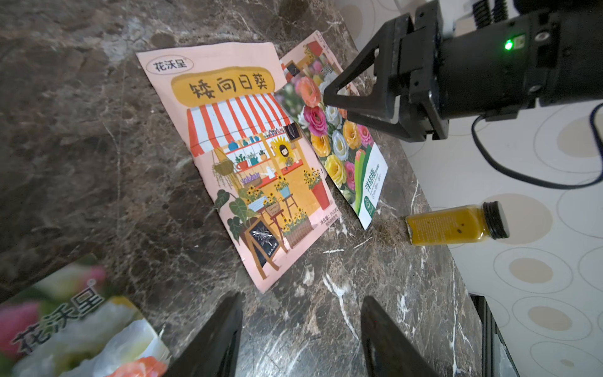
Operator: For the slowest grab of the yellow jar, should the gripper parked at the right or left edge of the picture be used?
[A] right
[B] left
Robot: B
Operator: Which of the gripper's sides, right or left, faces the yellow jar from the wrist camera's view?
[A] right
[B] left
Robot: A
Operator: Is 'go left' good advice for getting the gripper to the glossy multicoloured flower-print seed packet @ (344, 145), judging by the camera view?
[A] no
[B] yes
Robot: A
